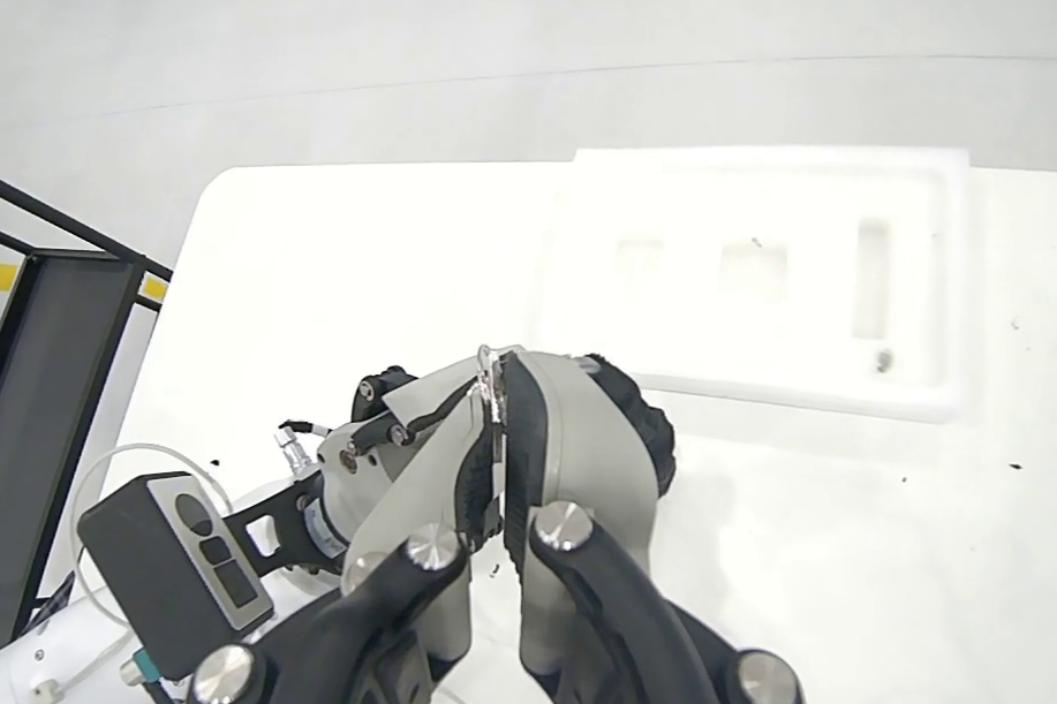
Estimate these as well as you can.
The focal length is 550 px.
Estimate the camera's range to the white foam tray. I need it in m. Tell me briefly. I'd say 0.390 meters.
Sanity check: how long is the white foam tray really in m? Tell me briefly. It comes to about 0.319 meters.
